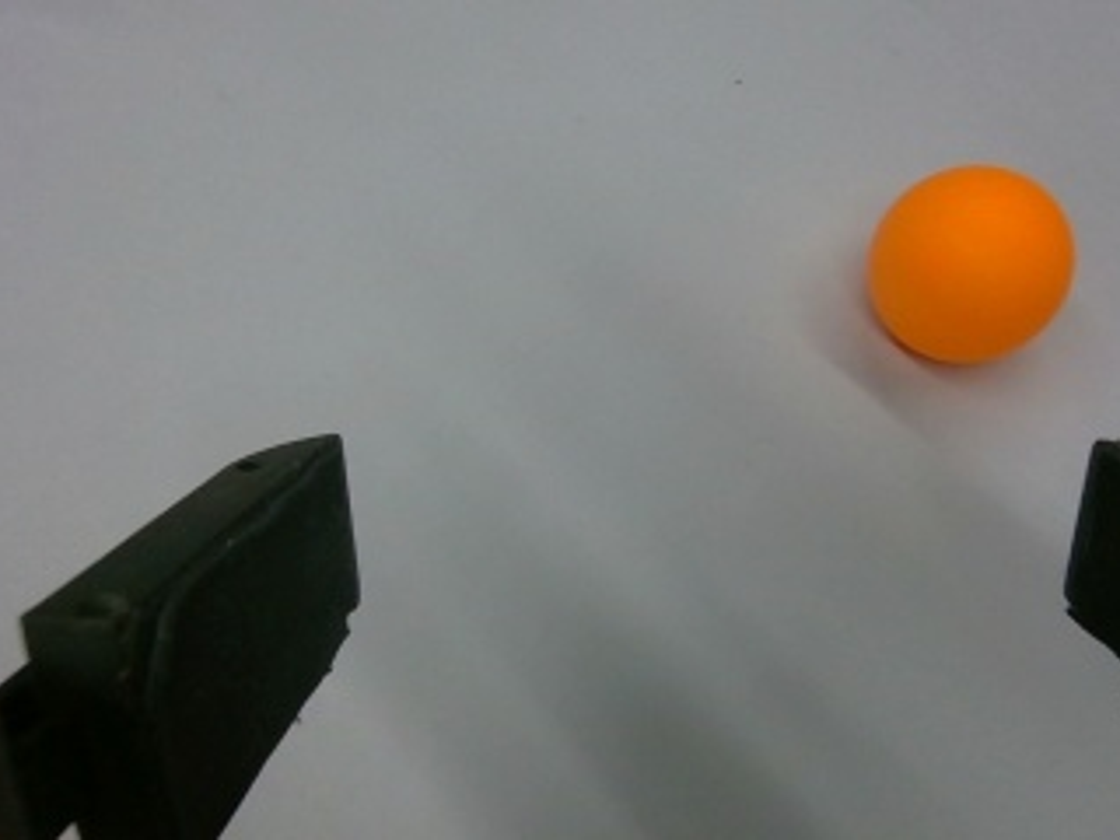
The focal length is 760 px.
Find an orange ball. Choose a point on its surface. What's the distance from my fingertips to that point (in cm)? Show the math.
Where the fingertips would meet: at (706, 463), depth ≈ 11.2 cm
Orange ball: at (974, 246), depth ≈ 14.1 cm
Ahead = object depth - fingertip depth = 14.1 - 11.2 = 2.9 cm
Right of the fingertips ≈ 5.2 cm
Down from the fingertips ≈ -3.9 cm
Straight-line distance = sqrt(ahead^2 + right^2 + down^2) = sqrt(2.9^2 + 5.2^2 + (-3.9)^2) = 7.1 cm
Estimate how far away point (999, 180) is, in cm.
14.6
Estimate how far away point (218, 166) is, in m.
0.184
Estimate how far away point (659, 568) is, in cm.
14.8
